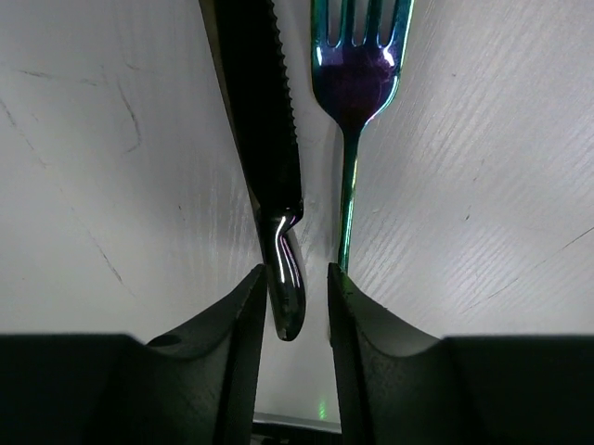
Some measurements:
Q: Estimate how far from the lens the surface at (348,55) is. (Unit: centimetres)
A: 9.1 cm
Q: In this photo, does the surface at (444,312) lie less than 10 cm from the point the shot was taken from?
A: no
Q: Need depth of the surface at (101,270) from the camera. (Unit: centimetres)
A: 17.8 cm
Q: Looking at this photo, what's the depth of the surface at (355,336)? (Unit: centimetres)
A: 7.6 cm
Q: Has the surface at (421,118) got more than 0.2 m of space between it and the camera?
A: no
